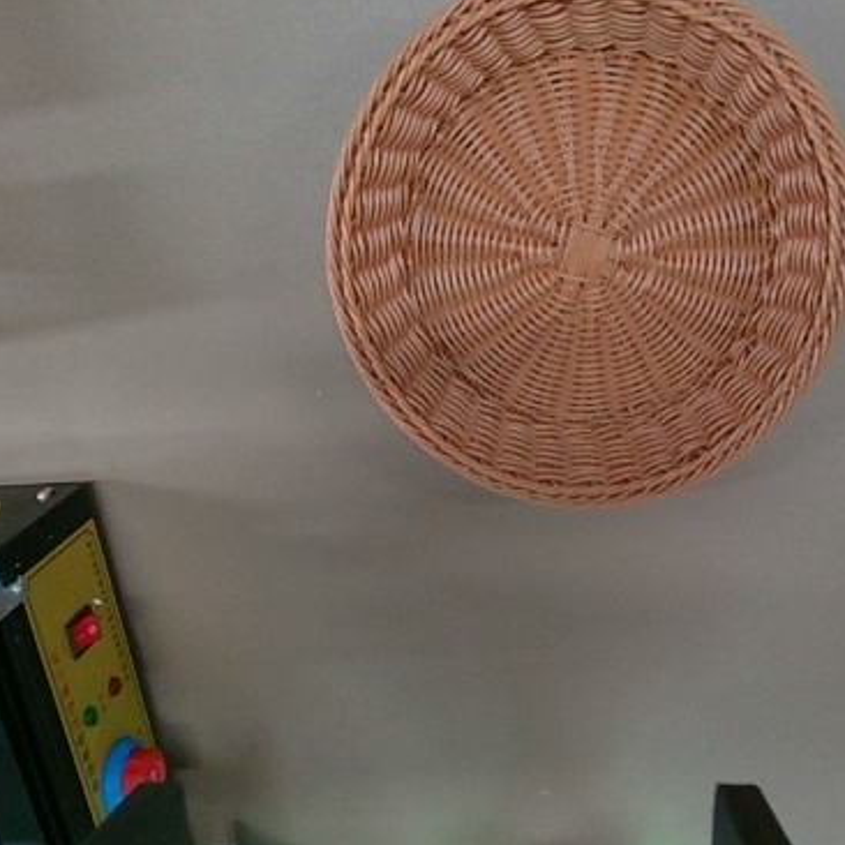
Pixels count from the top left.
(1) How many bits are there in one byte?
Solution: Eight bits
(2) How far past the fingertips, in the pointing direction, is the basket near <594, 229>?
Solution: about 40.0 cm
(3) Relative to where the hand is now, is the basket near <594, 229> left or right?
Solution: right
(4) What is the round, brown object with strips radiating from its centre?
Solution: It is a woven wicker basket.
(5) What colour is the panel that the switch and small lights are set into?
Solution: The panel is a yellowish gold.
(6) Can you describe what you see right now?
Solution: I see a round woven object on a plain grey surface, with part of a dark machine with a control panel at the left and dark gripper tips along the bottom edge.
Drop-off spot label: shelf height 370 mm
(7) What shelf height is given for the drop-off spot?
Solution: 370 mm
